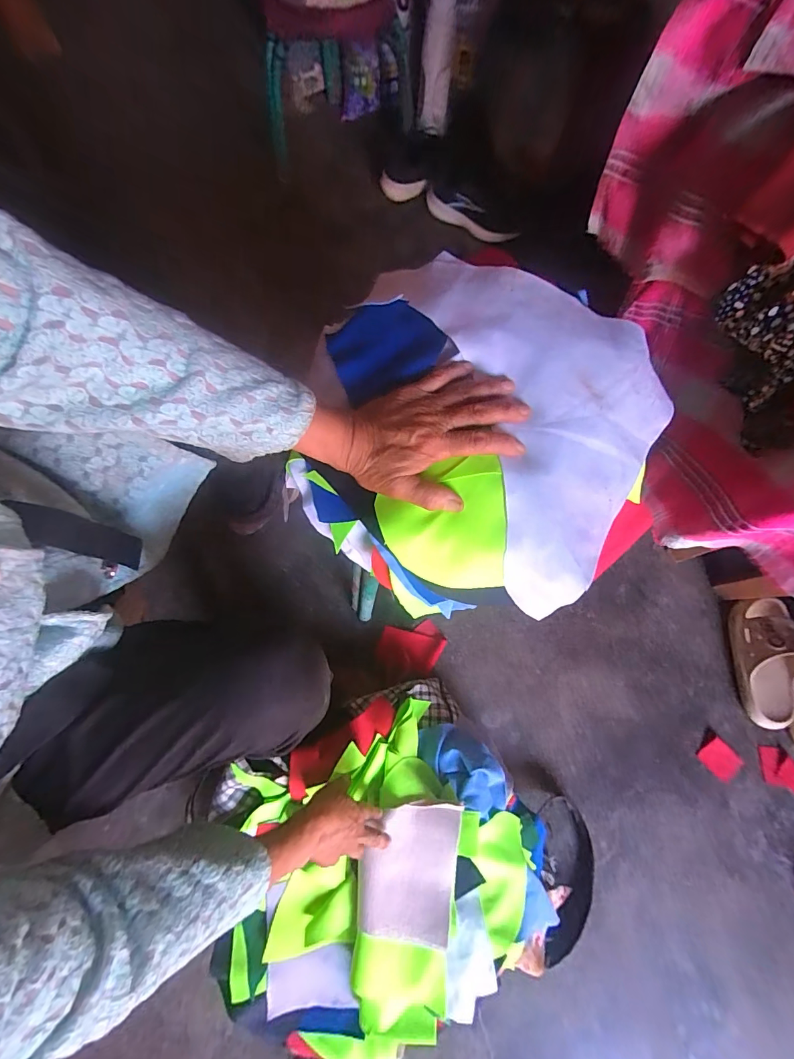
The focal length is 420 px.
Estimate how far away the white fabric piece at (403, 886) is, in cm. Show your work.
Opposite edges: (409, 804), (409, 944)
Physical size ≈ 19.2 cm
Size in pixels = 944 - 804 = 140 px
Depth = focal length × physical size / size in pixels = 420 × 19.2 / 140 = 57.6 cm
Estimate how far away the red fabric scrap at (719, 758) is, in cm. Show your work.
Opposite edges: (702, 742), (737, 774)
Physical size ≈ 7.8 cm
Size in pixels = √((737 - 702)² + (774 - 742)²) = 47 px
Depth = focal length × physical size / size in pixels = 420 × 7.8 / 47 = 69.7 cm
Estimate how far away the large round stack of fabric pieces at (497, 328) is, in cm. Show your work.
Opposite edges: (290, 457), (647, 455)
Physical size ≈ 34.3 cm
Size in pixels = √((647 - 290)² + (457 - 455)²) = 357 px
Depth = focal length × physical size / size in pixels = 420 × 34.3 / 357 = 40.4 cm
